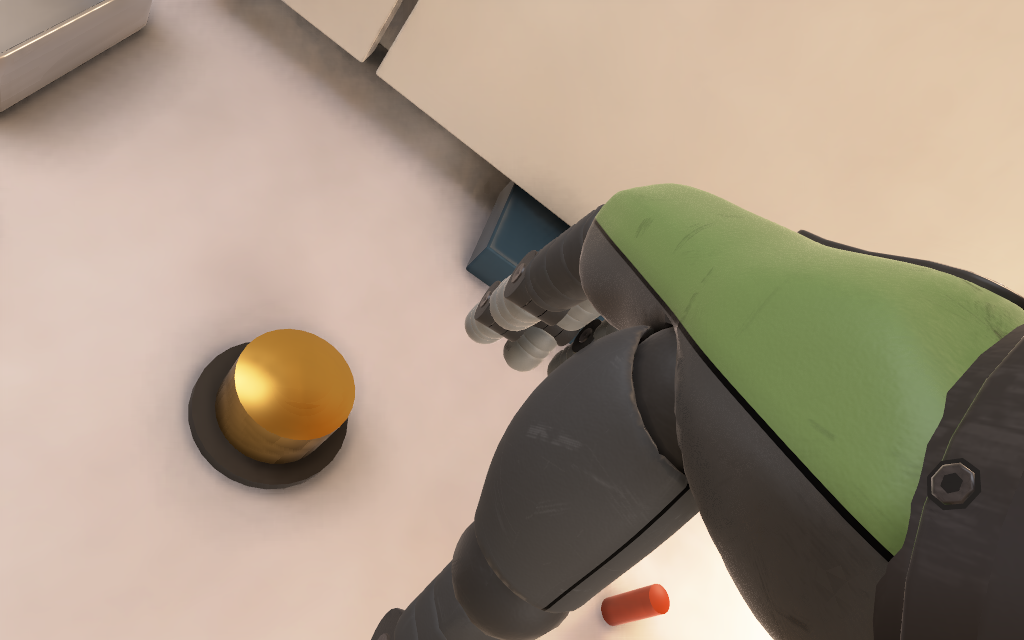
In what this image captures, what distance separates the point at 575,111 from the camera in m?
0.43

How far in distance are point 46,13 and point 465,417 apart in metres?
0.33

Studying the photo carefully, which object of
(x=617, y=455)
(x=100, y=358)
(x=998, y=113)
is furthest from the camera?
(x=998, y=113)

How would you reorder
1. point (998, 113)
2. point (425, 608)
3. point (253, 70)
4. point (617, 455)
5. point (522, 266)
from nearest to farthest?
point (617, 455) < point (425, 608) < point (522, 266) < point (998, 113) < point (253, 70)

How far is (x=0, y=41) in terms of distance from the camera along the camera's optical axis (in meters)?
0.34

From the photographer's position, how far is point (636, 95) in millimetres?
411

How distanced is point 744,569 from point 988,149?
1.384 feet

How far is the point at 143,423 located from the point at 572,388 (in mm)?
264

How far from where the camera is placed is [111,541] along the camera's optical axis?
0.26 metres

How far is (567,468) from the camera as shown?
9.2cm

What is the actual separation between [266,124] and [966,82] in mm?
414

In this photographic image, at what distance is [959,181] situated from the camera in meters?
0.40

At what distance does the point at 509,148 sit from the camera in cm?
45.8

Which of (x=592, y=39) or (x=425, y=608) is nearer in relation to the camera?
(x=425, y=608)

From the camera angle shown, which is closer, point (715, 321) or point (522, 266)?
point (715, 321)

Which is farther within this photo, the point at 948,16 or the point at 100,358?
the point at 948,16

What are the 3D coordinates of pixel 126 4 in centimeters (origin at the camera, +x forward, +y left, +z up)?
(35.9, 21.2, 17.4)

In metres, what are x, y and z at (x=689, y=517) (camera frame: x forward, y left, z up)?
(0.094, -0.026, -0.029)

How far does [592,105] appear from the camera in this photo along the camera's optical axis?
422mm

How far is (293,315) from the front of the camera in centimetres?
36.2

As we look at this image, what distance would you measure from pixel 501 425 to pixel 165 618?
0.21 meters

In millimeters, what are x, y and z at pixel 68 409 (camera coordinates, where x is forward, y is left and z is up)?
(276, 188, -38)

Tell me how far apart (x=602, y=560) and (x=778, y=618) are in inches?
1.27
